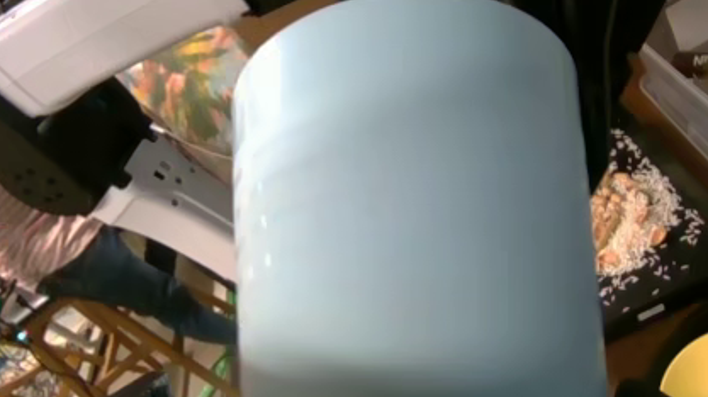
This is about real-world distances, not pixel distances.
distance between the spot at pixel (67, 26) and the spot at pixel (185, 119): 2582 millimetres.
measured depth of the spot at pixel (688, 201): 513 millimetres.
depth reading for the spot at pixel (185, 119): 2785 millimetres.
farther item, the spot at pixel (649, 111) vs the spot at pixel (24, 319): The spot at pixel (24, 319).
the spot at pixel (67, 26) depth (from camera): 309 millimetres.
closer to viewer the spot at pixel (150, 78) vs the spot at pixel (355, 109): The spot at pixel (355, 109).
